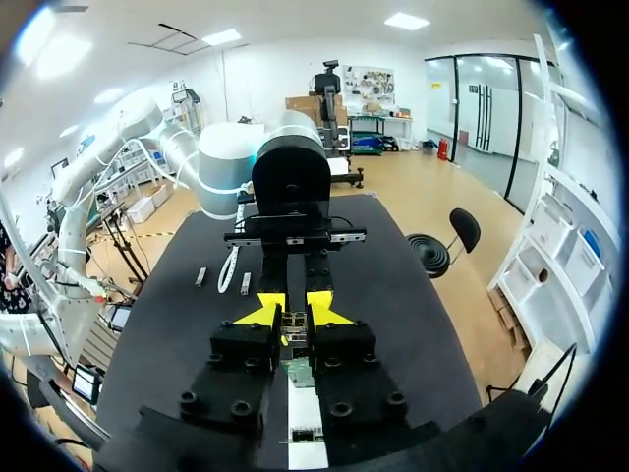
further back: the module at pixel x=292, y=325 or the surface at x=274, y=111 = surface at x=274, y=111
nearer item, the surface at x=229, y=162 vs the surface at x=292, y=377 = surface at x=292, y=377
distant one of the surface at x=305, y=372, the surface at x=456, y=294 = surface at x=456, y=294
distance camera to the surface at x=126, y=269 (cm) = 156.7
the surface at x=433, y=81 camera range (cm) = 276.5
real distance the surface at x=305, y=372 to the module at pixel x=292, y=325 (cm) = 10.2
